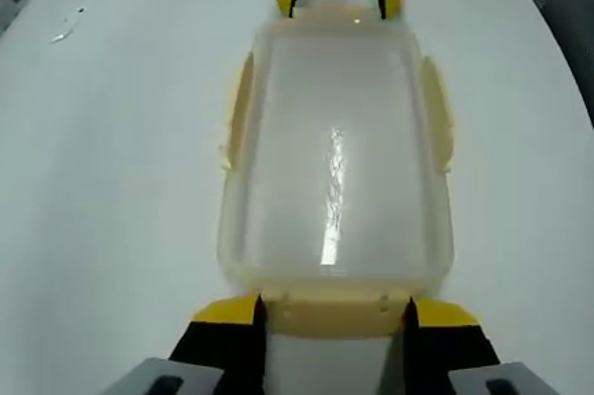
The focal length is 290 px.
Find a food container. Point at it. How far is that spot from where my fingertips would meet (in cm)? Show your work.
Where the fingertips would meet: at (330, 276), depth ≈ 12.4 cm
Food container: at (336, 220), depth ≈ 13.4 cm
Forward = object depth − fingertip depth = 13.4 − 12.4 = 1.0 cm
Right of the fingertips ≈ 0.3 cm
Down from the fingertips ≈ -2.5 cm
Total distance = √(forward² + right² + down²) = √(1.0² + 0.3² + (-2.5)²) = 2.7 cm
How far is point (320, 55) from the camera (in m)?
0.176
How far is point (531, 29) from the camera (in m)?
0.209
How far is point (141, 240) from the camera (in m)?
0.130
